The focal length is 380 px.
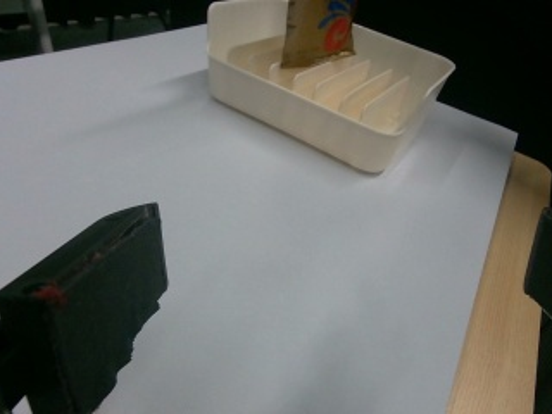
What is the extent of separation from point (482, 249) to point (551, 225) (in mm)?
254

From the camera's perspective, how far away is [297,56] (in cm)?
36.0

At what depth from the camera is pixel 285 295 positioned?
23.6 centimetres

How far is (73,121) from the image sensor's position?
347mm

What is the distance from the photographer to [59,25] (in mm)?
2129

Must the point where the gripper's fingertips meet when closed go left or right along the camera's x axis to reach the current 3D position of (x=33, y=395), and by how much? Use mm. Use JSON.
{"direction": "left", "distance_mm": 58}

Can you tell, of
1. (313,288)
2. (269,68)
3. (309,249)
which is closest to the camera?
(313,288)

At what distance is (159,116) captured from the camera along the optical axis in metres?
0.378

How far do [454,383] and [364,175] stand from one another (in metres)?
0.195

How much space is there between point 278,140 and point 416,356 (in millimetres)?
239

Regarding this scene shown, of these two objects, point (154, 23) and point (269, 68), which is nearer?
point (269, 68)

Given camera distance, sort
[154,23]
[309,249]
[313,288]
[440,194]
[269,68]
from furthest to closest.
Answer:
[154,23], [269,68], [440,194], [309,249], [313,288]

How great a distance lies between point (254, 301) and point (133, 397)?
0.080 metres

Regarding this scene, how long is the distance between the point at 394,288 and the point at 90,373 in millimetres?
219

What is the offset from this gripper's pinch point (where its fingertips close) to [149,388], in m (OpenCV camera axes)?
(-0.080, 0.080, 0.073)

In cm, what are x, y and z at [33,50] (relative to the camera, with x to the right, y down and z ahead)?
(-111.6, -72.3, 183.3)

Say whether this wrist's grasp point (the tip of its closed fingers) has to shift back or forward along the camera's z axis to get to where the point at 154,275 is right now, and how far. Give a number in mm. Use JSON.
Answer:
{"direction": "back", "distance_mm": 28}

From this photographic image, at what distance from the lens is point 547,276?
0.246 ft

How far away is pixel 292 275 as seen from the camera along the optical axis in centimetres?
25.0

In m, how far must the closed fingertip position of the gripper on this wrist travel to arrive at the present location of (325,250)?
0.161

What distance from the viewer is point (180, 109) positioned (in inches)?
15.52

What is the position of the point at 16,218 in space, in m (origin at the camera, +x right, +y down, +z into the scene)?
(-0.165, 0.007, 0.254)

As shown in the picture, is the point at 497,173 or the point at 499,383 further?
the point at 497,173

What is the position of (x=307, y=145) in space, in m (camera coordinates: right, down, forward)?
(0.033, -0.062, 0.379)

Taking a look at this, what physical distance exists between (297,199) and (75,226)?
6.31 inches

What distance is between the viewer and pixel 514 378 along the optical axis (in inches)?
9.18

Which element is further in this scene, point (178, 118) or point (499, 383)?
point (178, 118)
